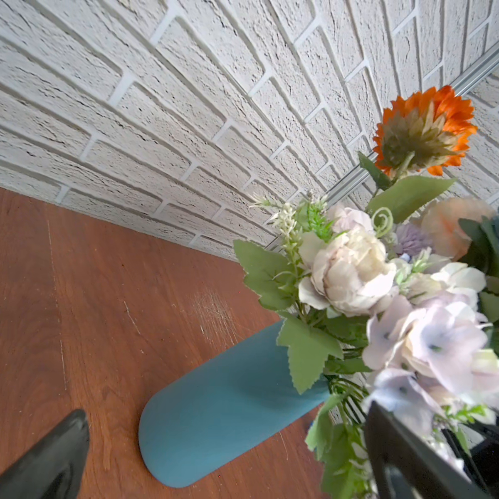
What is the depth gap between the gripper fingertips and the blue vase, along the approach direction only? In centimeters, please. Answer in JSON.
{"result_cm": 11.7}
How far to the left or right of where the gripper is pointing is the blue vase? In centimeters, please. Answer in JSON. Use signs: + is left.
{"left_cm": -0.7}
